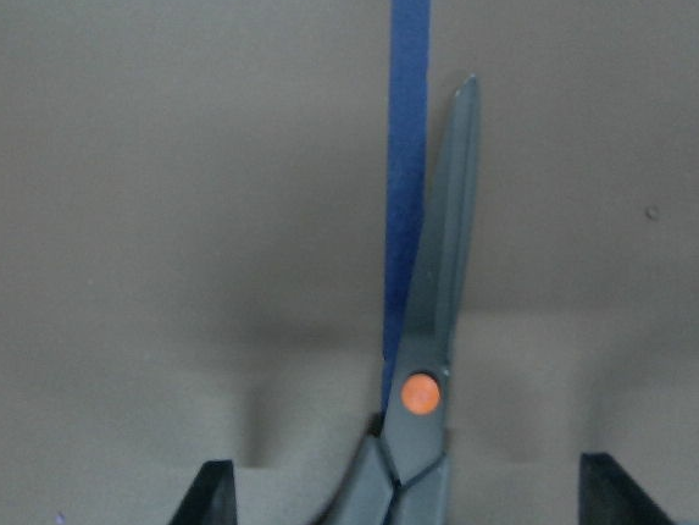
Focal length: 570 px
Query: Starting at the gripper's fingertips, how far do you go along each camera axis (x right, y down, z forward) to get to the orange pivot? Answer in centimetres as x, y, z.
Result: [0.3, -2.5, -1.6]
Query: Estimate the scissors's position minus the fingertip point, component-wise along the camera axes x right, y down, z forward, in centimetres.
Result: [0.8, -5.5, -1.5]
